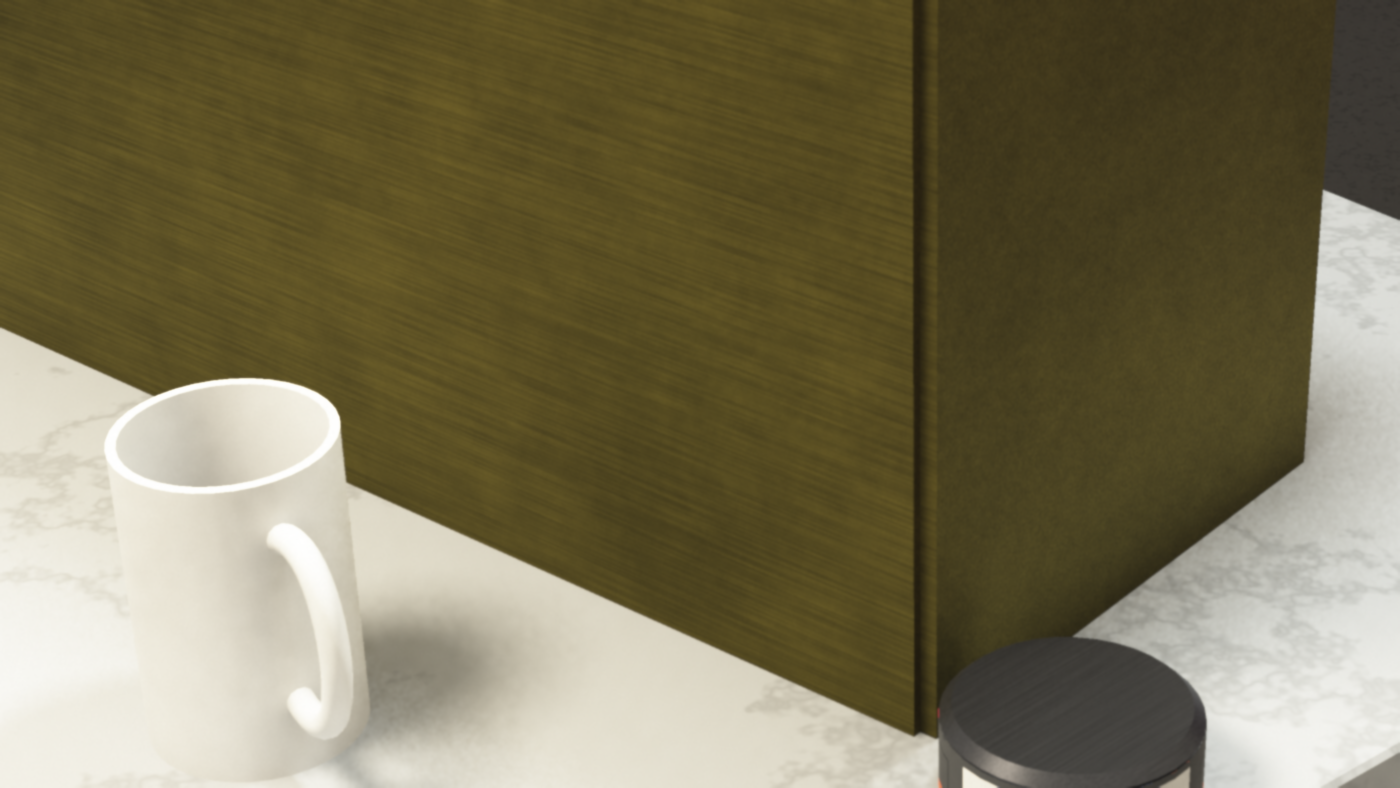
- What's the distance to the can at (1070, 720) from the camera position? Tell me briefly.
- Roughly 92.8 cm.
- Now find how far the can at (1070, 720) is from the spot at (1329, 229). Tell me briefly.
- Approximately 45.8 cm.
- The mug at (240, 578) — depth? Tell me briefly.
- Estimated at 93.8 cm.
- distance from camera to the spot at (1329, 229)? Tell me briefly.
- Roughly 131.7 cm.
- What is the depth value of the spot at (1303, 334)? Answer in a sentence.
- The spot at (1303, 334) sits about 110.3 cm away.
